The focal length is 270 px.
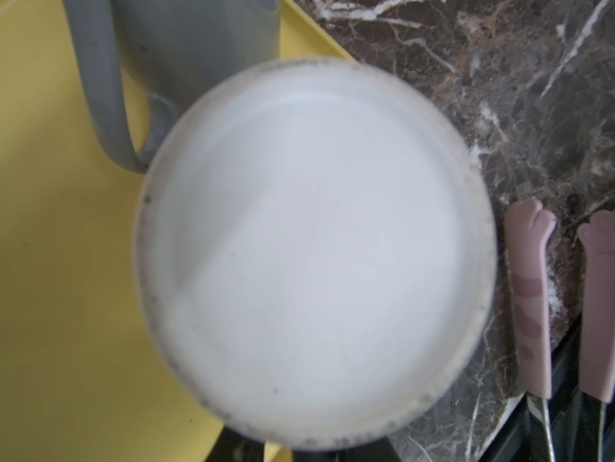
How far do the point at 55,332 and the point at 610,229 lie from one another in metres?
0.306

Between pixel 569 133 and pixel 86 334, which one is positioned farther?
pixel 569 133

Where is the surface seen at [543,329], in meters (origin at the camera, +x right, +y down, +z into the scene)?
(0.123, 0.048, 0.144)

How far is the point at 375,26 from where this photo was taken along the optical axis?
0.169 meters

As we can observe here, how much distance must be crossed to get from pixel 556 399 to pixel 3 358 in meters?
0.302

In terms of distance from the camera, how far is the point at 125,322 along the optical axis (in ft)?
0.454

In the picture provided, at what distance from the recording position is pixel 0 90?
0.138 metres

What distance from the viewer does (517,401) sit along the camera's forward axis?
0.162m

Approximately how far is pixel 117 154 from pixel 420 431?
20.0 cm

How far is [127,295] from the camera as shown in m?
0.139

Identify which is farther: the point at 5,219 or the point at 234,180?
the point at 5,219

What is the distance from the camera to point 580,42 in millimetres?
185

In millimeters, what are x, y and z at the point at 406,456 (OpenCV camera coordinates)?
(55, 118, 153)

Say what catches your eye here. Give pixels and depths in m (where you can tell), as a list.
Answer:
- white mug (315, 258)
- grey mug (184, 39): 0.093 m

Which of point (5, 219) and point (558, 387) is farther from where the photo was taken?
point (558, 387)

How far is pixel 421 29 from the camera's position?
17.3cm

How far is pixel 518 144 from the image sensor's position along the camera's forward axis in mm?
175

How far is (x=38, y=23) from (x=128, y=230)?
0.381 feet
